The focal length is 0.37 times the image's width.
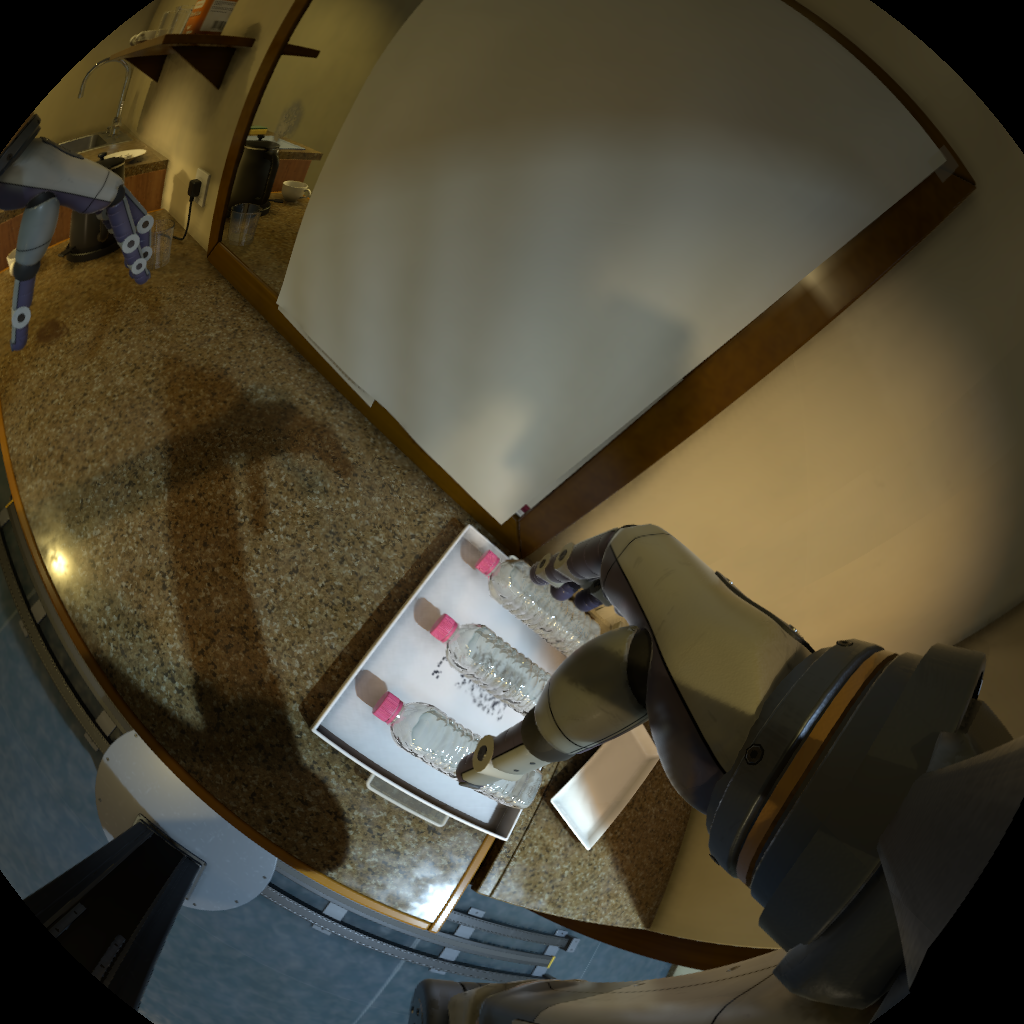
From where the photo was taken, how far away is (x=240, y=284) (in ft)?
1.636

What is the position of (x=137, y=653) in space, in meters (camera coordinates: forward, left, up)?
(0.231, 0.388, -0.147)

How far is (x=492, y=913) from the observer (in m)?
0.742

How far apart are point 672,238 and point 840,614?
538mm

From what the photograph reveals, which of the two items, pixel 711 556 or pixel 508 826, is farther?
pixel 711 556

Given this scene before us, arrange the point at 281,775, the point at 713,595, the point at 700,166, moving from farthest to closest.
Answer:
the point at 281,775, the point at 700,166, the point at 713,595

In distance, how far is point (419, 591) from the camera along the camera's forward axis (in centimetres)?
43.7

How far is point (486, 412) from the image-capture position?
17.49 inches

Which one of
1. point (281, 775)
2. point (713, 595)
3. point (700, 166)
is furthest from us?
point (281, 775)

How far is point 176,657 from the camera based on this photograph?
10.20 inches

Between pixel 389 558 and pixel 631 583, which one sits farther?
pixel 389 558

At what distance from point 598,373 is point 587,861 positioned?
68.4cm

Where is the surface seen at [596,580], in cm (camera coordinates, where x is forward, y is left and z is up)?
(21.8, -5.0, -4.1)

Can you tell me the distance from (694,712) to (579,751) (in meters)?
0.053

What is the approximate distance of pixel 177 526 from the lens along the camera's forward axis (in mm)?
318

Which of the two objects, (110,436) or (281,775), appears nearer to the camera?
(281,775)

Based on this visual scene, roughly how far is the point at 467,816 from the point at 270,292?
83.9 cm

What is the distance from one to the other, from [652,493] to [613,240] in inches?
11.45

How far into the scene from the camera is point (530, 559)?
1.970 ft

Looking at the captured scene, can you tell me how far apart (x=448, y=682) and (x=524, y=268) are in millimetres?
471

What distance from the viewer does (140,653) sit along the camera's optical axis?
0.233 metres

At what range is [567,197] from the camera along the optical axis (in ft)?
0.865

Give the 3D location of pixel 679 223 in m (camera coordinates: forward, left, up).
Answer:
(0.240, -0.147, 0.254)
